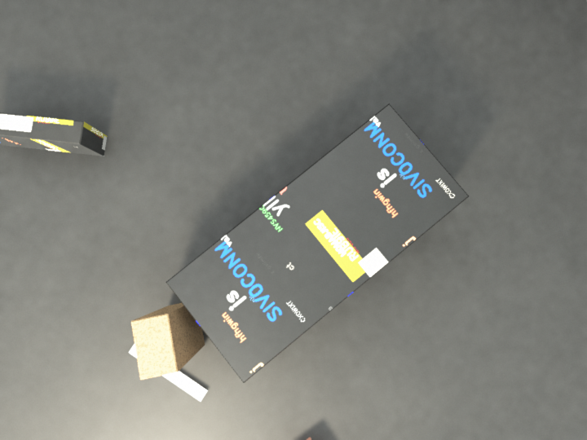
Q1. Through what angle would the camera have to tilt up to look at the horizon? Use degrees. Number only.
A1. 85

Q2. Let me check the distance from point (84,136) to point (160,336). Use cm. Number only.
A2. 19.2

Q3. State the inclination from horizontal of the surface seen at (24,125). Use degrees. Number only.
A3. 0

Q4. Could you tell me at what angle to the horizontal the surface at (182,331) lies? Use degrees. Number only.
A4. 90

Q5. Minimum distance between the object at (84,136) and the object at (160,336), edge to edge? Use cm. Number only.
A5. 16.0

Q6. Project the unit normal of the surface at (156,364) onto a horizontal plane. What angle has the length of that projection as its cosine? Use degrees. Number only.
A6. 90

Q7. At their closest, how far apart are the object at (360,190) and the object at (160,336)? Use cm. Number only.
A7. 0.9

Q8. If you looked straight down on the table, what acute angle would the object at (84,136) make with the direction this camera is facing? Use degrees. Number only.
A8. 81

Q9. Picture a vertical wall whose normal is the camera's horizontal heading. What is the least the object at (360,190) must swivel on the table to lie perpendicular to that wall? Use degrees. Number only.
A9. 54

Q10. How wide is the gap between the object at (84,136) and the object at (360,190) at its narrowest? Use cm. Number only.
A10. 14.7

